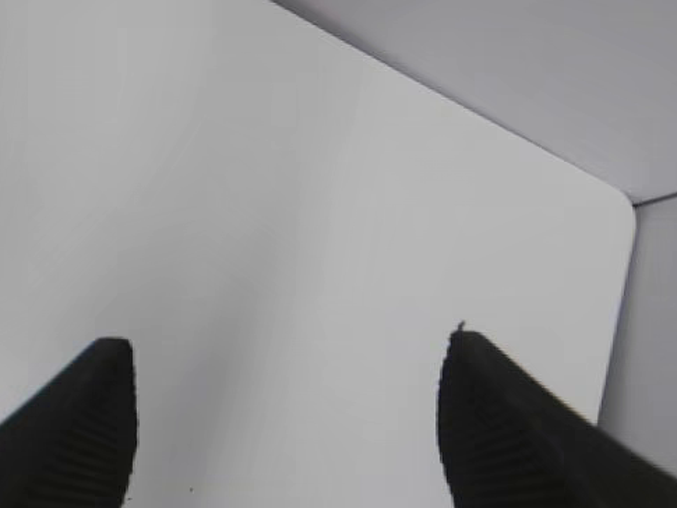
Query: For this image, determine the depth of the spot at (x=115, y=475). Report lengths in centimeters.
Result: 10.6 centimeters.
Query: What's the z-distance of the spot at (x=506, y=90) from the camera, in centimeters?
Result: 49.9 centimeters.
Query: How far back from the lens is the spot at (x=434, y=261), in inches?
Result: 18.6 inches.
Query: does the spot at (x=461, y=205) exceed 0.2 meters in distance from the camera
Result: Yes.
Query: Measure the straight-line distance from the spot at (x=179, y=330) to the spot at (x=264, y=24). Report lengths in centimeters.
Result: 20.6 centimeters.
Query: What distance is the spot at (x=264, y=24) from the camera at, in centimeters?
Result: 44.7 centimeters.
